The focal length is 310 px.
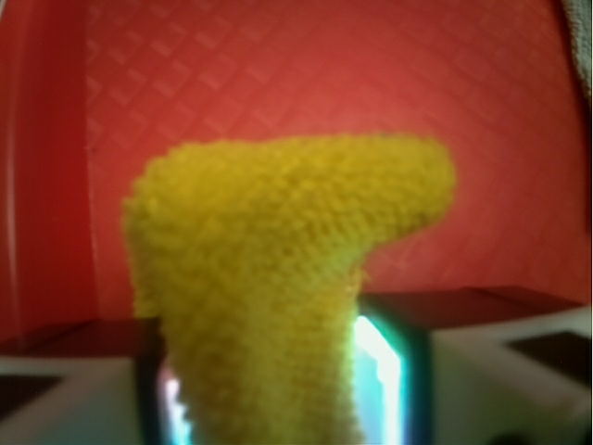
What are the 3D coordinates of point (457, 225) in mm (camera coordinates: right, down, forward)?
(42, 0, 71)

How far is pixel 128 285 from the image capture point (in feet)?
0.223

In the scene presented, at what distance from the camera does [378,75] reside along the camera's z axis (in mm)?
75

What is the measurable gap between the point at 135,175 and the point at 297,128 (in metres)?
0.040

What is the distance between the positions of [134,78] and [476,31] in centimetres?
9.2

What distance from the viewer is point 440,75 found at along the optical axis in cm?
7.6

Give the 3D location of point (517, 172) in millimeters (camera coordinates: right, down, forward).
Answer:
(60, -14, 73)

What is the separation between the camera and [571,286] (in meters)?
0.071

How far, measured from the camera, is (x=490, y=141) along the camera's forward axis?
74 millimetres

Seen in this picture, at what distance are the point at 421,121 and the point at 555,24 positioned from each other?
6.1 centimetres

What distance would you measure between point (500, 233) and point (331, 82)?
5.6 cm

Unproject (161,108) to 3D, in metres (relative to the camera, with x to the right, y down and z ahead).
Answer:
(-0.029, -0.029, 0.073)

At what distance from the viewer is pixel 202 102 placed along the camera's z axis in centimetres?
7.3

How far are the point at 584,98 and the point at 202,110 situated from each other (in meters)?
0.107

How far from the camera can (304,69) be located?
2.94 inches

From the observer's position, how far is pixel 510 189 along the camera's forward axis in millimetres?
73

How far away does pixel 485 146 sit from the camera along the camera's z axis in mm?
74

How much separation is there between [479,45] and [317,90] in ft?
0.156
